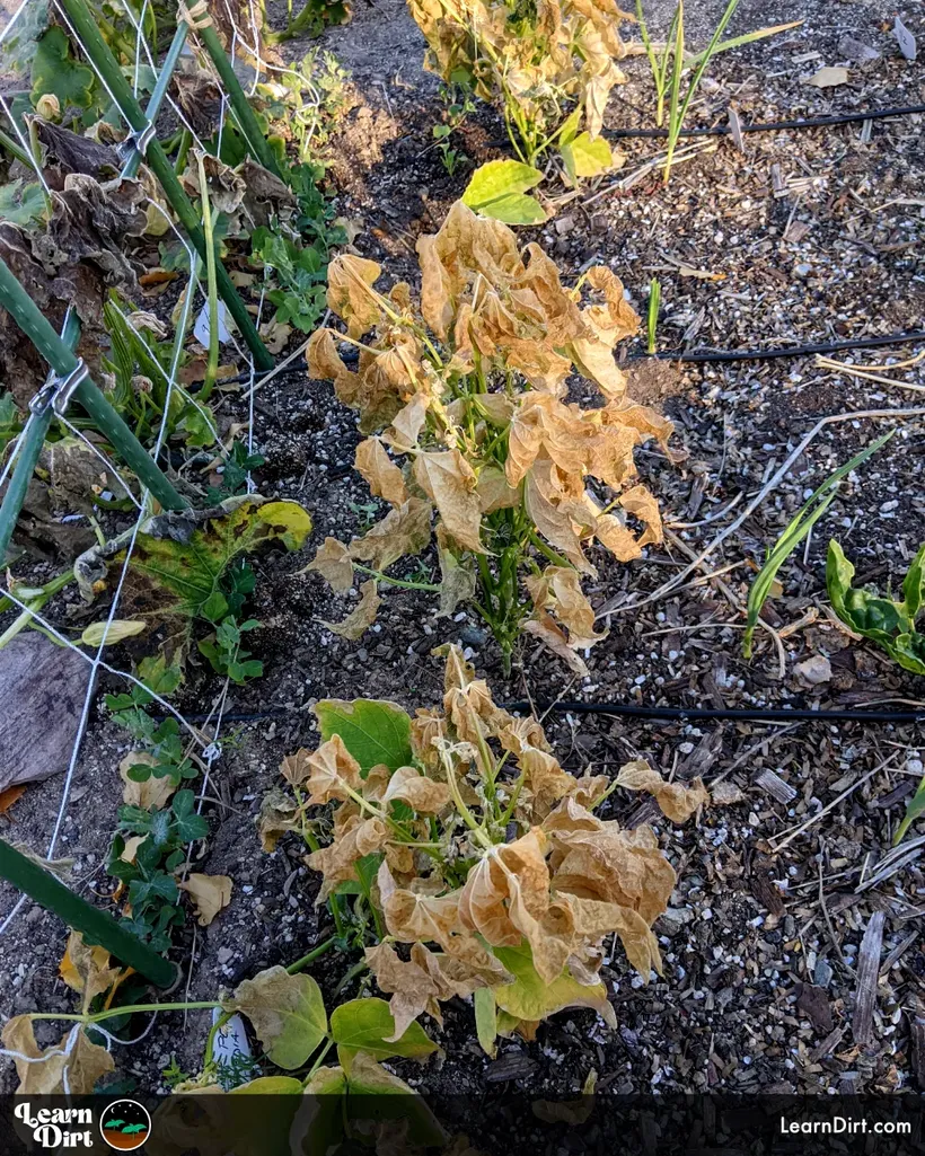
| the green metal stake at [237, 99] width estimate (mm) | 12 |
| the dry stick at [868, 979] longest dimension (mm) | 68 |
| the green metal stake at [237, 99] distance from viewpoint (mm) | 928 |
| the blade of grass at [211, 287] width estimate (mm) | 6 |
| distance the blade of grass at [211, 287] to the dry stick at [868, 979] (mm) | 573 |
| direct distance the green metal stake at [237, 99]–the green leaf at [190, 559] (mm) | 391 |
